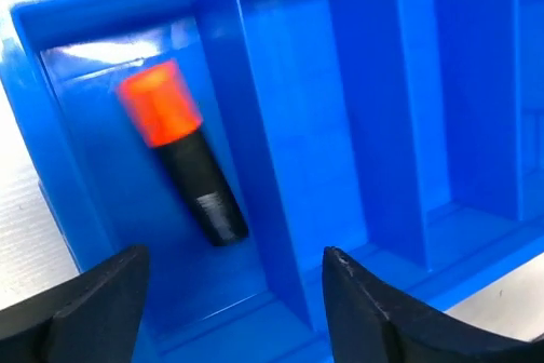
Approach-axis distance from fingertips to the orange-ended marker at [154, 95], please.
a. 6.8in
b. 3.4in
c. 13.5in
b. 3.4in
Relative to my gripper, is the orange-ended marker at [154, 95] on the left or the right?
a. left
b. right
a. left
